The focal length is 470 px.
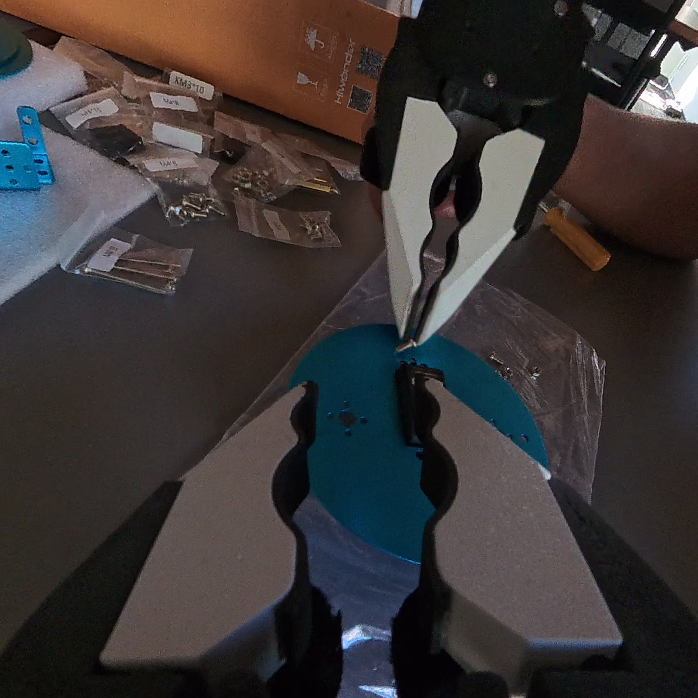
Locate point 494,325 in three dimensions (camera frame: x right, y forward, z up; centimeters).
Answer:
(9.8, 31.8, 1.2)

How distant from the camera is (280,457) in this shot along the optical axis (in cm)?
9.8

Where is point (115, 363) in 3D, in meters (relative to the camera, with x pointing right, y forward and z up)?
(-0.102, 0.214, -0.009)

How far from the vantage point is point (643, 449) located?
27.9 cm

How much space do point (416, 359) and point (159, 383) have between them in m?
0.117

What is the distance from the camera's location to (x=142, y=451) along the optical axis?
0.189 metres

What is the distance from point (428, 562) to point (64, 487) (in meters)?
0.154

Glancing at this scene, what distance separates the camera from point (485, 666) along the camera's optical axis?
0.061 meters

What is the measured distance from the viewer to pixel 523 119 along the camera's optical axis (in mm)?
230

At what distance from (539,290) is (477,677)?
348 mm

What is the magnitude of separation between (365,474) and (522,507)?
97 millimetres

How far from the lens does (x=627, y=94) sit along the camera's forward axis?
6.631ft

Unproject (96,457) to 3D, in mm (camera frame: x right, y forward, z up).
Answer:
(-97, 182, -44)

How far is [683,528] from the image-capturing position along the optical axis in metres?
0.244

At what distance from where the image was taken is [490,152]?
0.725 ft

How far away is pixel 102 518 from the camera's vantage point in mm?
167
